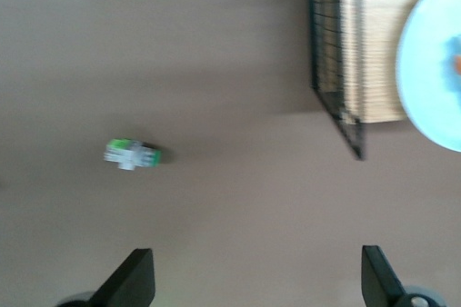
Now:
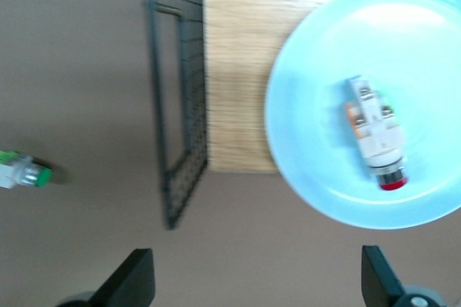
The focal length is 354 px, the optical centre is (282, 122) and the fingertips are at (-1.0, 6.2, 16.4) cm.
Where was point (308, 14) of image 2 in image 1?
out of view
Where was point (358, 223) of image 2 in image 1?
out of view
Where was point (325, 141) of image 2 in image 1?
[439, 88]
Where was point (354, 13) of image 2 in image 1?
out of view
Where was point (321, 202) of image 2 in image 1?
[438, 137]
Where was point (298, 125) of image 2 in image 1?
[419, 78]
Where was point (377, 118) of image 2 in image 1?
out of view
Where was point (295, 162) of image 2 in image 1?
[418, 107]
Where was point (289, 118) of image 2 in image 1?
[413, 73]
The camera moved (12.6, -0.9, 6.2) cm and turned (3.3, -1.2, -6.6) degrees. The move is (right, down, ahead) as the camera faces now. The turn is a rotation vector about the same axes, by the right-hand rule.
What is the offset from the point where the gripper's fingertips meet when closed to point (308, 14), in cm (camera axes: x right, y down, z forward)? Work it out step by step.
In image 1: out of view, so can't triangulate
Depth ≈ 25.1 cm
Right of the camera = (x - centre x) · depth / focal length = (308 - 282) · 25.1 / 354 = 1.8 cm
Down from the camera = (y - centre y) · depth / focal length = (14 - 122) · 25.1 / 354 = -7.7 cm
From the fingertips = (right, down, depth) - fingertips = (1.8, -7.7, 25.1) - (-1.0, 6.2, 16.4) = (2.8, -13.9, 8.7) cm
Between the fingers? no
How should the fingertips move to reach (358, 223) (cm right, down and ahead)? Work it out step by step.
In image 1: out of view, so can't triangulate
Depth ≈ 27.1 cm
Right of the camera ≈ 5.9 cm
Down from the camera ≈ 7.9 cm
From the fingertips = (right, down, depth) - fingertips = (5.9, 7.9, 27.1) - (-1.0, 6.2, 16.4) = (6.9, 1.7, 10.7) cm
Between the fingers? no
